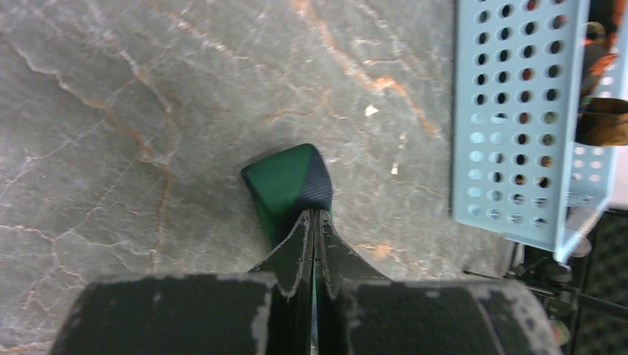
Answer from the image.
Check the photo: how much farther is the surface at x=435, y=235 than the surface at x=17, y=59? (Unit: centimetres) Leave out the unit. 17.7
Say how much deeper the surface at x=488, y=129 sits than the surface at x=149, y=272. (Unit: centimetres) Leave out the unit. 11.7
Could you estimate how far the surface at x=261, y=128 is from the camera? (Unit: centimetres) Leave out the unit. 15.1
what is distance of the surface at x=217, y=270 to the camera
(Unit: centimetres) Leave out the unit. 14.5
